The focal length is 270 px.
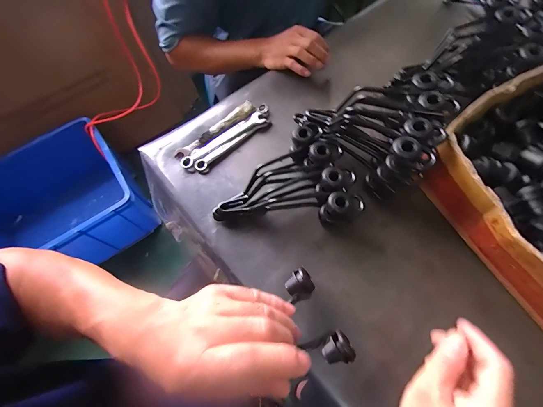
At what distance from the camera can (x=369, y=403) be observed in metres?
0.31

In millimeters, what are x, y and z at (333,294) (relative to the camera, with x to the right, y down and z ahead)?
(84, 123, 363)

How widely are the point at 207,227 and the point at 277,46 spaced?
1.237 feet

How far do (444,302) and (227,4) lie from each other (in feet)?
2.37

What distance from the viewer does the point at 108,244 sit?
106.6 cm

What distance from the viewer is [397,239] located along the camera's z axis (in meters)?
0.39

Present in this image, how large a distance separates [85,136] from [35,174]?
27.9 cm

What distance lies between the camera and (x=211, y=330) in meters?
0.19

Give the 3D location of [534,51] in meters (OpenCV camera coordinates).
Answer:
(0.358, -0.207, 0.359)

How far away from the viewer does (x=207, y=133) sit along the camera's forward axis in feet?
1.57

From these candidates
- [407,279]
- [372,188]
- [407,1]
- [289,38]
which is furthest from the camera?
[407,1]

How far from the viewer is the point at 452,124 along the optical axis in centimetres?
32.5

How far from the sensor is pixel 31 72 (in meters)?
0.95

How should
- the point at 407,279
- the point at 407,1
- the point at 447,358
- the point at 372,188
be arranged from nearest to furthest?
1. the point at 447,358
2. the point at 407,279
3. the point at 372,188
4. the point at 407,1

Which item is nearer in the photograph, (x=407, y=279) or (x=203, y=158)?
(x=407, y=279)

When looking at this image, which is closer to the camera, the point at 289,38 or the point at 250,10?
the point at 289,38

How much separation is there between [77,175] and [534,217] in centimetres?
150.5

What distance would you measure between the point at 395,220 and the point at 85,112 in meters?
1.41

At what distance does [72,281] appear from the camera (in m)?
0.27

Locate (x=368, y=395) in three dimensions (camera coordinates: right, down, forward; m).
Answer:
(0.114, 0.224, 0.316)

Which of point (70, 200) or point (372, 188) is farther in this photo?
point (70, 200)

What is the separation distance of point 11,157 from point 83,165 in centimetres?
23.8

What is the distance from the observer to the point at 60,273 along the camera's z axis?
0.908 ft
